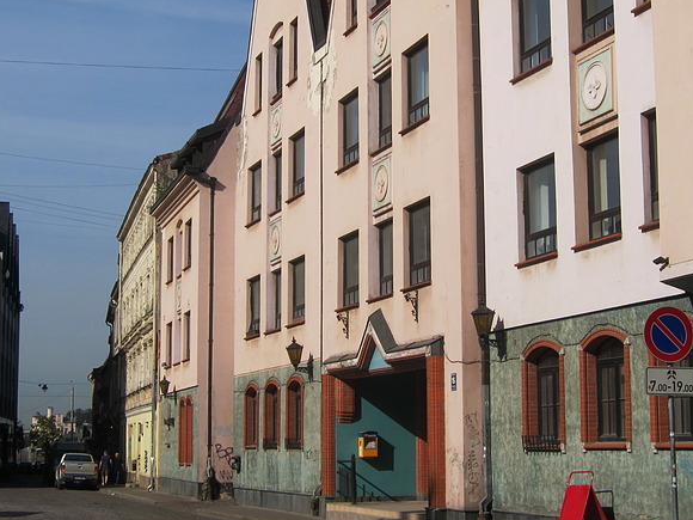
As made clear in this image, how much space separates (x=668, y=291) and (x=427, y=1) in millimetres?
9461

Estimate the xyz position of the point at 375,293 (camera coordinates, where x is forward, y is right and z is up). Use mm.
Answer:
(25362, 635, -726)

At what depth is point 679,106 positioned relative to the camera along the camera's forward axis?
14.7 m

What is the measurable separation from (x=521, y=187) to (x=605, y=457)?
16.4 ft

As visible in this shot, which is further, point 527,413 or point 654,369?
point 527,413

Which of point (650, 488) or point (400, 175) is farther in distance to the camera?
point (400, 175)

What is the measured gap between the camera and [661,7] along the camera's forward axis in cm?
1523

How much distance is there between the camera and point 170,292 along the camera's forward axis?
4469 centimetres

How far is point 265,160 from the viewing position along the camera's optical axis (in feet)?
107

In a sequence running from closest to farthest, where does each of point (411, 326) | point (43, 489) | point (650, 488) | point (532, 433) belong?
point (650, 488)
point (532, 433)
point (411, 326)
point (43, 489)

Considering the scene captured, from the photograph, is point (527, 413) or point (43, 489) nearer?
point (527, 413)

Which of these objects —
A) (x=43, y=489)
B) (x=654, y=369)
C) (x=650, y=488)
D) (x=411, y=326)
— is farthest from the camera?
(x=43, y=489)

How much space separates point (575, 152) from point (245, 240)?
17496 mm

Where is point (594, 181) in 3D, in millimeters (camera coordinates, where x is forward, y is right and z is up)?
(17945, 3826, 1218)

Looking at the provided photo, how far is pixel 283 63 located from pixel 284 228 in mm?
4581

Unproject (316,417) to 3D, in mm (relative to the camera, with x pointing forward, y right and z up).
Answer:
(27845, -724, -3754)

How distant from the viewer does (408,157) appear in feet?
77.7

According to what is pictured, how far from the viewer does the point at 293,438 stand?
29767mm

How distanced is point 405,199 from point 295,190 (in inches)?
291

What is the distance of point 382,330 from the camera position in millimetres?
24222

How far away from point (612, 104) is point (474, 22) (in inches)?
201

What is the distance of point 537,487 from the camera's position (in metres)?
18.8

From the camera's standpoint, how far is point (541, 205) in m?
19.4
